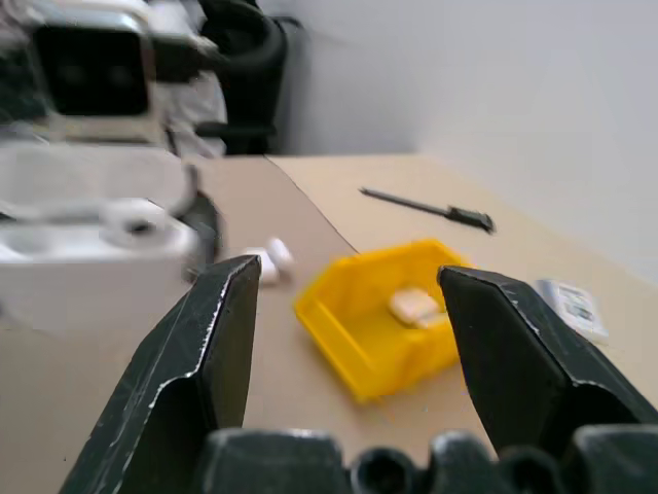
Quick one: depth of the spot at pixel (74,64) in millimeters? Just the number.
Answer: 148
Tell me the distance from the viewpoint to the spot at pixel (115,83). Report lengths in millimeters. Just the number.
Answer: 157
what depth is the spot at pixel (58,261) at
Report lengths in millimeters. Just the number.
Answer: 116
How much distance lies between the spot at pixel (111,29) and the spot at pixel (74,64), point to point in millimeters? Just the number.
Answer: 19
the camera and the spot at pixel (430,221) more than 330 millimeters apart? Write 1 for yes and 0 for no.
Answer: 1
